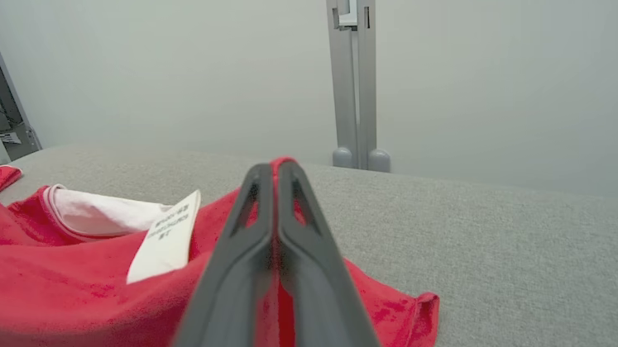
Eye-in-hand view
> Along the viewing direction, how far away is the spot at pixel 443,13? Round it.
about 25in
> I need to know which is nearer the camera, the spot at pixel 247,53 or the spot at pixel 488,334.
the spot at pixel 488,334
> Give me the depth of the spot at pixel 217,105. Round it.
about 34in
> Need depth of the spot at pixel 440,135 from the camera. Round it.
about 29in
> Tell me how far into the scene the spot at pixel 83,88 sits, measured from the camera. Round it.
about 39in
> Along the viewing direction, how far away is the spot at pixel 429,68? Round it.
about 27in
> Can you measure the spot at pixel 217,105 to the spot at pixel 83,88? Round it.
about 16in
